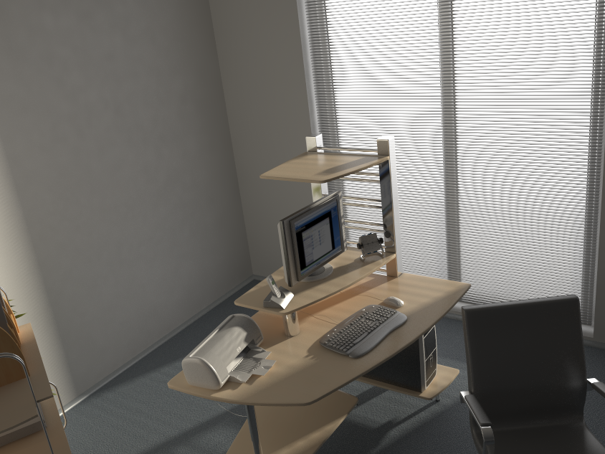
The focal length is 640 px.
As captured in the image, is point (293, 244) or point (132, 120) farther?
point (132, 120)

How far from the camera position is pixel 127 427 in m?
3.90

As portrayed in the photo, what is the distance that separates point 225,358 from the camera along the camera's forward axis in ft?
9.69

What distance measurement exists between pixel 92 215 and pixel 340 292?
174 centimetres

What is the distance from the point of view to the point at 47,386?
192 centimetres

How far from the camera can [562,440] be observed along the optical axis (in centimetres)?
268

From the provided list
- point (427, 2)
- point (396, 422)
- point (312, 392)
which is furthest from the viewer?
point (427, 2)

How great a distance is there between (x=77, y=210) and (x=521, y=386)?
9.31ft

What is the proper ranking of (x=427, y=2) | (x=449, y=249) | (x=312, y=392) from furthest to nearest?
(x=449, y=249), (x=427, y=2), (x=312, y=392)

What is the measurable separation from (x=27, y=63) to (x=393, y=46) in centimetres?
228

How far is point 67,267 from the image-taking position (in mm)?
4041

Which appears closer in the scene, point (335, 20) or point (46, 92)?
point (46, 92)

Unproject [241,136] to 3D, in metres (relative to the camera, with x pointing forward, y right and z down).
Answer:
(5.16, -0.49, -0.73)

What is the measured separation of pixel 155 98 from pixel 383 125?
1.63 meters

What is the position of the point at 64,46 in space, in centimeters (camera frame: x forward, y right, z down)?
(385, -145, -110)

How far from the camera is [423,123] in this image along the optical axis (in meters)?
4.45

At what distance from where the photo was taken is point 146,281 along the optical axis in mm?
4622

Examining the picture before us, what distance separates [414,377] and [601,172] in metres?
1.68

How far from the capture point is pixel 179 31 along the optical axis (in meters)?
4.62

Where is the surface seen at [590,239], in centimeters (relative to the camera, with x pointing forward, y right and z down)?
(399, 179, 8)

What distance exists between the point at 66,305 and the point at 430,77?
2783 mm

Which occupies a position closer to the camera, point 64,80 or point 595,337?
point 64,80

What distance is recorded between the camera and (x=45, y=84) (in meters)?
3.77
